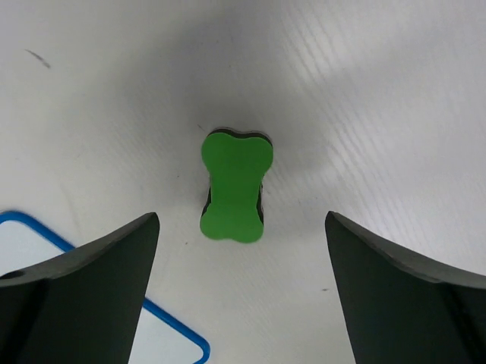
distance from camera to the bone-shaped eraser at (236, 186)? (in m) Leave out the unit. -> 0.177
How far away along the pointing direction is the whiteboard at (23, 243) from the gripper fingertips? (in m) Leave out the unit. -> 0.029
How far must the arm move sideways so the gripper is aligned with the bone-shaped eraser at (236, 186)? (in m) -> 0.003 to the left
Horizontal alignment with the whiteboard at (23, 243) requires moving which way, left or right? -> left
